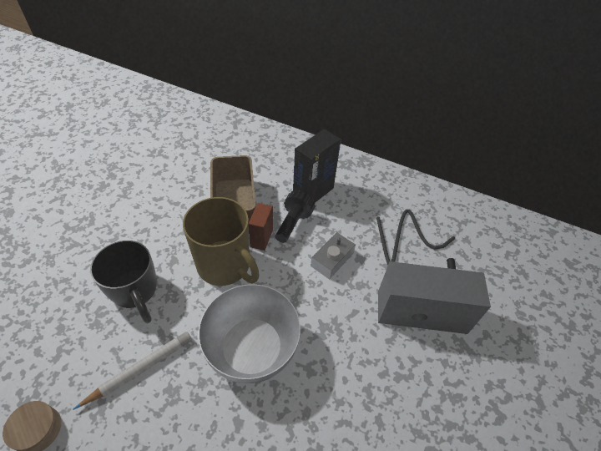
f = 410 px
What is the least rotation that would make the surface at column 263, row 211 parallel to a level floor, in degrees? 0
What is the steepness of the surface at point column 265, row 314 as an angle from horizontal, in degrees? 48
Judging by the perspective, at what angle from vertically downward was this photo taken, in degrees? 39
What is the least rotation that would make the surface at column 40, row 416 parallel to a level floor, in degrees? 0
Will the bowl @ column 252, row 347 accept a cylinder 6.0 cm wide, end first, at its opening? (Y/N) Y
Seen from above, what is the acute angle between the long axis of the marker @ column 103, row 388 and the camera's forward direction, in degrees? 49
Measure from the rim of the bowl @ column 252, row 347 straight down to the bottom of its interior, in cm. 5.1
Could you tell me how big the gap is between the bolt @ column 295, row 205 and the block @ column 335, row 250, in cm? 4.6
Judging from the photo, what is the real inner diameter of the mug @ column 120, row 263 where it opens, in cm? 7.0
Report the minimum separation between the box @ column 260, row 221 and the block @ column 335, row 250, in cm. 7.3
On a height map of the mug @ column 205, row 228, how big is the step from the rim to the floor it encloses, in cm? 9.3
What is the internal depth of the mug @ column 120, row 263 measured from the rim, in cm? 6.1
